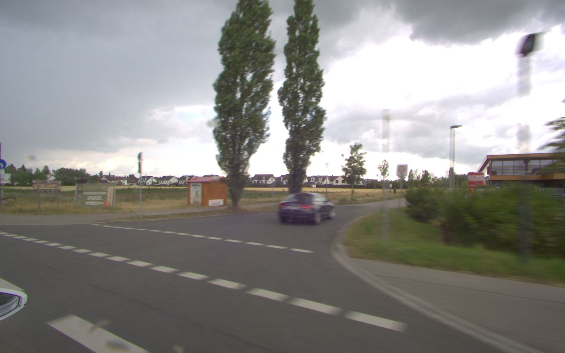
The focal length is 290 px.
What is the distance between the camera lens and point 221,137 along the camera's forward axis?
17873 millimetres

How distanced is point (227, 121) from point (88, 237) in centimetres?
1112

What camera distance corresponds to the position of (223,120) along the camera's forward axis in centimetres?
1828

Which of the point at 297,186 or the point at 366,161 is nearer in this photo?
the point at 297,186

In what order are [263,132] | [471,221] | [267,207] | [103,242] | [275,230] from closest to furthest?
1. [103,242]
2. [471,221]
3. [275,230]
4. [263,132]
5. [267,207]

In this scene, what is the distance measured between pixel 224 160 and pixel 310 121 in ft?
32.6

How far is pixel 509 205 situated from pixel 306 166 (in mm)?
16318

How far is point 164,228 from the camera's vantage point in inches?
430

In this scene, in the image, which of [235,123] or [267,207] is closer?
[235,123]

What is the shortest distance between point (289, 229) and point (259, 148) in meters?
7.83

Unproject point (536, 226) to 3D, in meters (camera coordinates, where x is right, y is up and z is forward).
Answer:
(6.63, -1.13, 7.56)

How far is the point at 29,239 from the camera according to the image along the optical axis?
810 cm

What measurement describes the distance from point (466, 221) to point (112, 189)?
71.4 feet

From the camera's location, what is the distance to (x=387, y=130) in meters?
7.60

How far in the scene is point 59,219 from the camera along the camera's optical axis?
1354 centimetres

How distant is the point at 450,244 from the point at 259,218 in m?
8.76

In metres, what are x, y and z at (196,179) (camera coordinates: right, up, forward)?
(-7.54, 0.25, 25.09)

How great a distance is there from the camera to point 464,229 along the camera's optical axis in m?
10.3

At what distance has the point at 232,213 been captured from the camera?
17.5 meters

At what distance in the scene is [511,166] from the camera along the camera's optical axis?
57.5 metres

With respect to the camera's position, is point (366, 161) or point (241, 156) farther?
point (366, 161)

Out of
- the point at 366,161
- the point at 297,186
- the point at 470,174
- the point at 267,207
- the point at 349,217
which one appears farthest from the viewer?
the point at 366,161

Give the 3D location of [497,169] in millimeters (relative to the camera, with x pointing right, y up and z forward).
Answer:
(43677, 2462, 58739)
